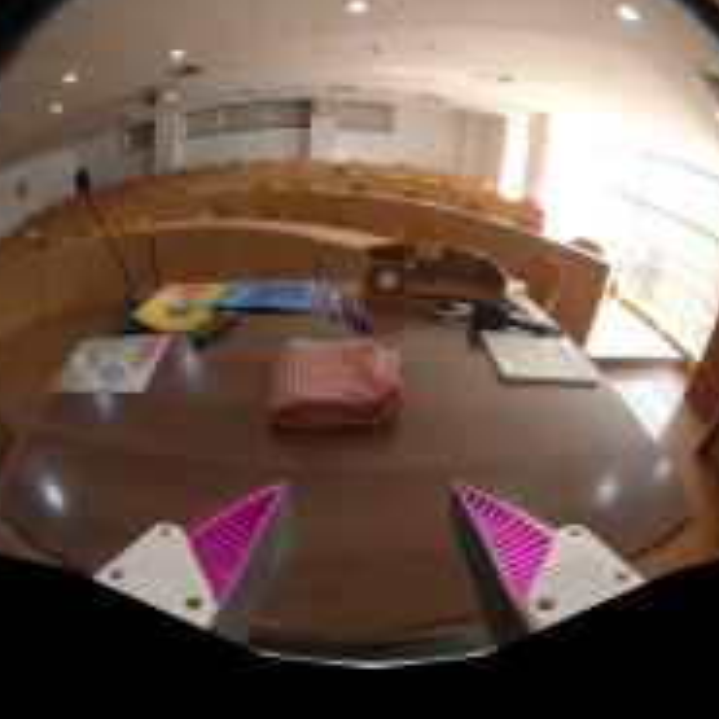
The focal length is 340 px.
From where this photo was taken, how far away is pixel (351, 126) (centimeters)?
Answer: 595.4 cm
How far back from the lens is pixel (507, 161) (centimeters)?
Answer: 530.9 cm
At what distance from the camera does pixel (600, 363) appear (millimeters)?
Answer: 2553 mm
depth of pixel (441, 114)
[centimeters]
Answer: 580.8 cm
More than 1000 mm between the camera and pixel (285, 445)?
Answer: no
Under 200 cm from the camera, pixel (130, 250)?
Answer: no
